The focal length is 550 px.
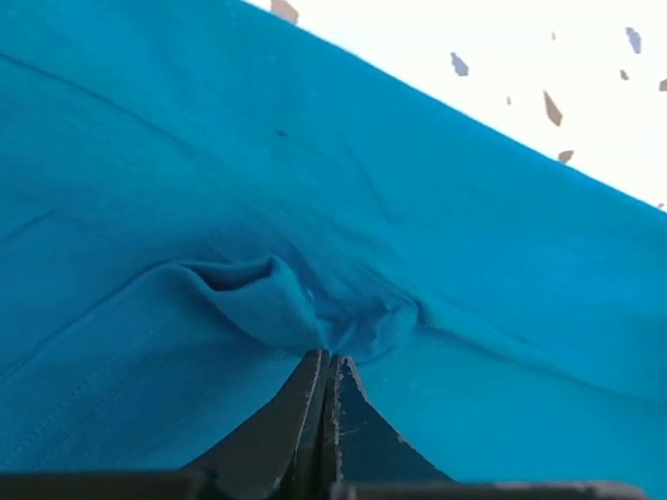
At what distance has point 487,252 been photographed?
0.744ft

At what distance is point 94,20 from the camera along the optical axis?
0.499 ft

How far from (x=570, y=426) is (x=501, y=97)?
161 mm

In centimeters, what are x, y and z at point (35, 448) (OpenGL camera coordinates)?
(-8.3, -5.5, -15.3)

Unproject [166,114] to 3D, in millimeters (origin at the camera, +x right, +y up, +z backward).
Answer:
(-48, 39, -162)

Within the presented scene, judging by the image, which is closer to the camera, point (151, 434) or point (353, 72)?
point (151, 434)

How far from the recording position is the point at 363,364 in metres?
0.20

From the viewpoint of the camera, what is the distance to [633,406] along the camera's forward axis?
281 mm

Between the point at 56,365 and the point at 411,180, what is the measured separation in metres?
0.13

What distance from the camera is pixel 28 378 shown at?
152 mm

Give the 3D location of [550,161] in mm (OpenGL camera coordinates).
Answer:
(95, 39, -237)

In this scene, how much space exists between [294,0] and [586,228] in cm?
16.6

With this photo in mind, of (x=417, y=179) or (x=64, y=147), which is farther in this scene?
(x=417, y=179)

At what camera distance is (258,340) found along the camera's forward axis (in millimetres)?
177

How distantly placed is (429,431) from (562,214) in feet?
0.37

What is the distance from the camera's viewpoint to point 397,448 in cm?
8.2

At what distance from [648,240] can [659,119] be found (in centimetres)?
6.2

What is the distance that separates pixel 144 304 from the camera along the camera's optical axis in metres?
0.16

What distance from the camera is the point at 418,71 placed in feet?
0.67

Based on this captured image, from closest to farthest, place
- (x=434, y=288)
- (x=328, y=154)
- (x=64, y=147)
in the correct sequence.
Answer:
(x=64, y=147) → (x=328, y=154) → (x=434, y=288)

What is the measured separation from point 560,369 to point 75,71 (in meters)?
0.23

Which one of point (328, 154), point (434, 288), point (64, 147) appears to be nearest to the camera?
point (64, 147)
